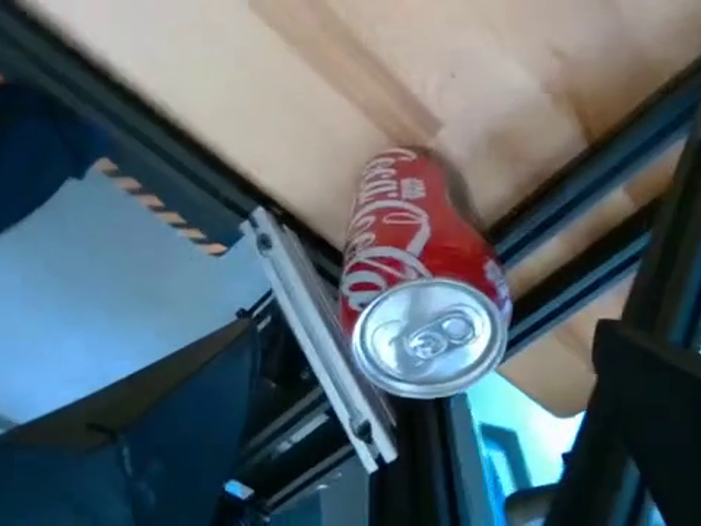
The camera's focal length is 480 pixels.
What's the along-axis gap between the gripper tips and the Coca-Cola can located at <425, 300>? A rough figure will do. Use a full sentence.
The along-axis distance from the fingertips to the Coca-Cola can located at <425, 300> works out to 2 in.

